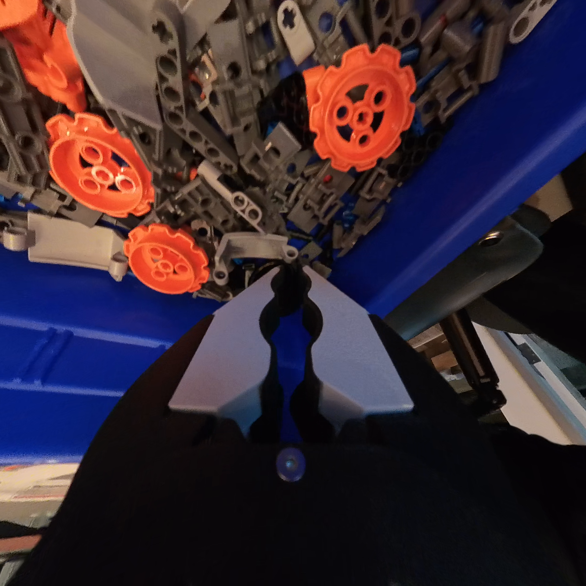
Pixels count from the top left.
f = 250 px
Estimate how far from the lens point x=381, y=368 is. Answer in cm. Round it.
about 7 cm
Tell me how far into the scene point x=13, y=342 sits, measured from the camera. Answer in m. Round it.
about 0.11 m
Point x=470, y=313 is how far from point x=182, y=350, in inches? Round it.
about 18 in
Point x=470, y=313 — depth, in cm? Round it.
about 40 cm
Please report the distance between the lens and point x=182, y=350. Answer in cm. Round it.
about 8 cm
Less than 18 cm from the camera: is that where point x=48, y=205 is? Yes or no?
yes
